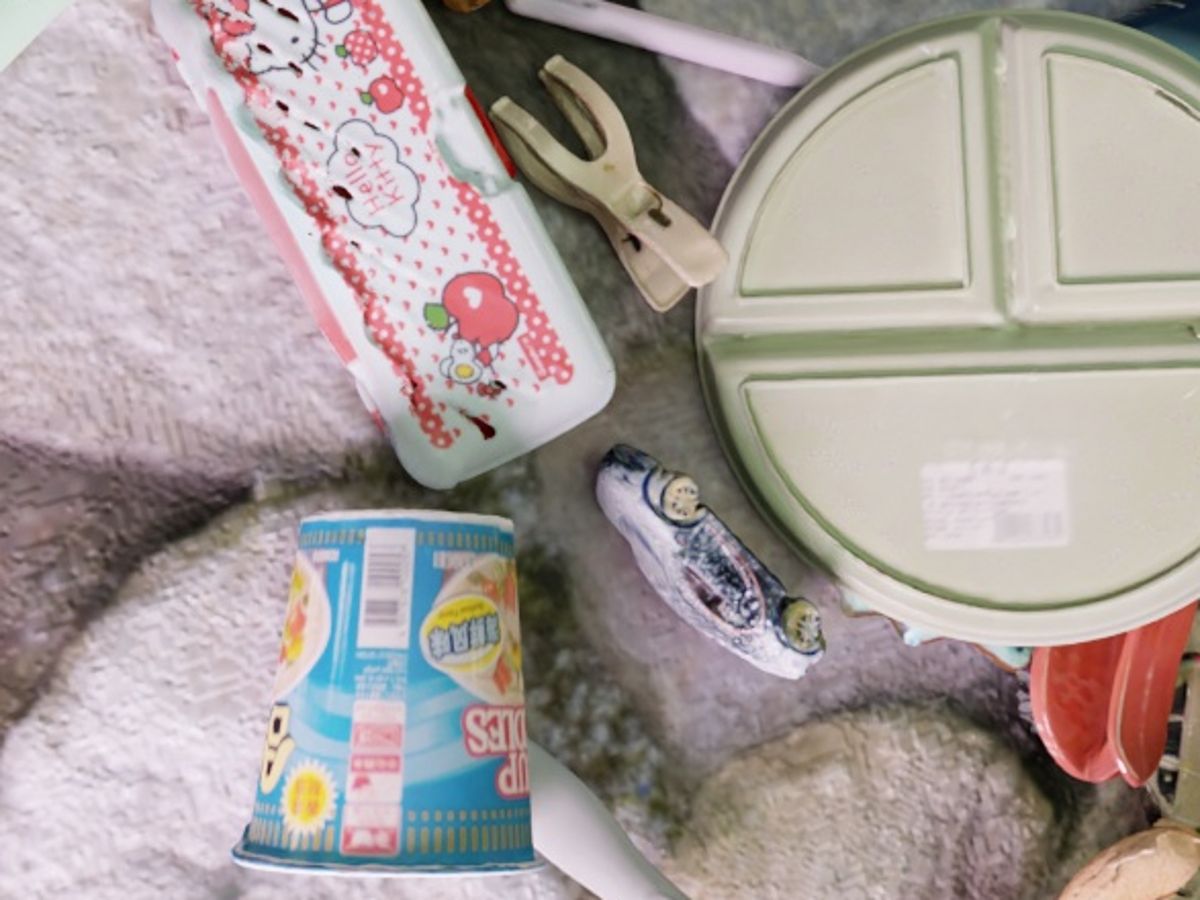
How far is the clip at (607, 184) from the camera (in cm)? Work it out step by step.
Endpoints: (542, 65), (706, 284)
Actual size ≈ 9.8 cm
Size in the image = √((706 - 542)² + (284 - 65)²) = 274 px
Focal length ≈ 1880 px
Distance from the camera = focal length · actual size / size in the image = 1880 · 9.8 / 274 = 67.2 cm
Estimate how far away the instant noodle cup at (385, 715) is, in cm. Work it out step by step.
Endpoints: (385, 511), (385, 875)
Actual size ≈ 11.7 cm
Size in the image = 875 - 511 = 364 px
Distance from the camera = focal length · actual size / size in the image = 1880 · 11.7 / 364 = 60.4 cm
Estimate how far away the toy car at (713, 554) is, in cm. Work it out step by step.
Endpoints: (600, 459), (807, 671)
Actual size ≈ 10.4 cm
Size in the image = √((807 - 600)² + (671 - 459)²) = 296 px
Distance from the camera = focal length · actual size / size in the image = 1880 · 10.4 / 296 = 66.1 cm
